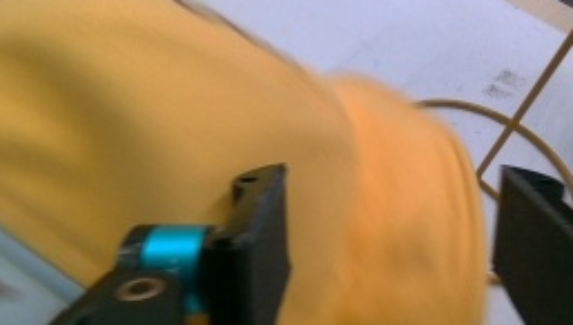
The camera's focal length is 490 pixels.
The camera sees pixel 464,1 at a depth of 0.49 meters.
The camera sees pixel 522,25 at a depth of 0.48 meters.
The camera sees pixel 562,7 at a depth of 0.54 meters.
